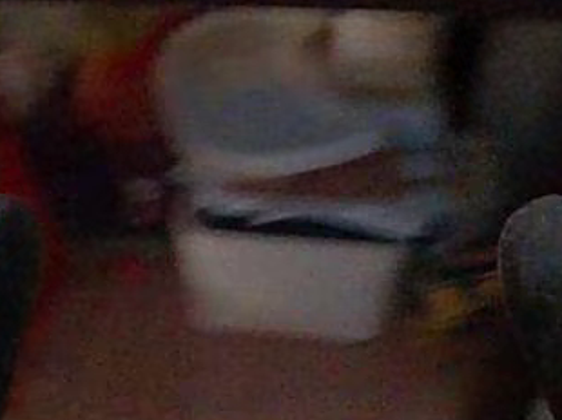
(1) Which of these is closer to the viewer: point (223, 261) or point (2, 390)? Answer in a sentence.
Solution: In the comparison between point (223, 261) and point (2, 390), the closer to the camera is point (2, 390).
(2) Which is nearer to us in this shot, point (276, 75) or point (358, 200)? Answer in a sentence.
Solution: From the camera's viewpoint, the closer of point (276, 75) and point (358, 200) is point (358, 200).
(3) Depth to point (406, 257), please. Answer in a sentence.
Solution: From where the picture was taken, point (406, 257) is about 981 mm away.
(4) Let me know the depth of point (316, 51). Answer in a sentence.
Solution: The camera is separated from point (316, 51) by 1168 mm.
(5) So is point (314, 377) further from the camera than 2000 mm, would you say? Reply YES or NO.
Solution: NO
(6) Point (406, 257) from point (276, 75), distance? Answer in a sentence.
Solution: The actual distance between point (406, 257) and point (276, 75) is close to 342 mm.
